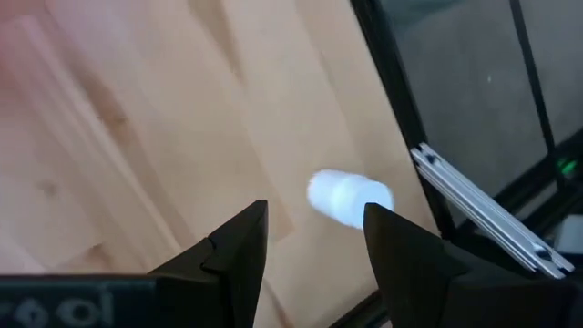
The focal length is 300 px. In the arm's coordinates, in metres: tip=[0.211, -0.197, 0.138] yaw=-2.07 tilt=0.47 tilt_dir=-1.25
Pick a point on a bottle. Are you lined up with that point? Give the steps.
Bottle: at (351, 198)
Where the gripper would land: (247, 186)
Gap right in the picture ≈ 0.063 m
Gap up in the picture ≈ -0.005 m
Picture right, in the arm's axes = (cos(yaw), sin(yaw)) = (cos(-2.07), sin(-2.07)) = (-0.479, -0.878)
Picture up, in the arm's axes = (-sin(yaw), cos(yaw)) = (0.878, -0.479)
Move = gap right × picture right + gap up × picture up = 0.063 × (-0.479, -0.878) + (-0.005) × (0.878, -0.479) = (-0.035, -0.053) m
Target = tip + move = (0.211, -0.197) + (-0.035, -0.053) = (0.176, -0.250) m
Distance to move = √((-0.035)² + (-0.053)²) = 0.064 m
Lined up (within 0.02 m)? 0.064 ≥ 0.02, so no
